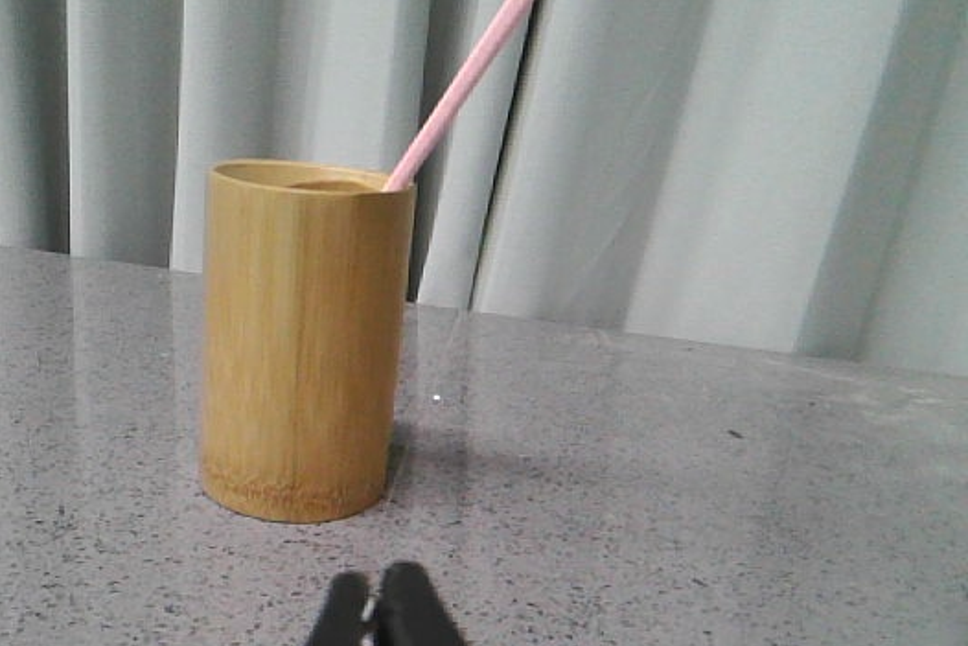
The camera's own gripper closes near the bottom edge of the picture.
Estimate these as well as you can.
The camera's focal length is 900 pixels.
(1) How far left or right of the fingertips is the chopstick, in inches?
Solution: 1.1 inches to the right
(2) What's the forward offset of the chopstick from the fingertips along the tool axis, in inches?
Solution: roughly 9.4 inches
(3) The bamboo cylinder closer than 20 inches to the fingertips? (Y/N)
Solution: Y
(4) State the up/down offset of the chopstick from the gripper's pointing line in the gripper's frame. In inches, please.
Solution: 2.4 inches up
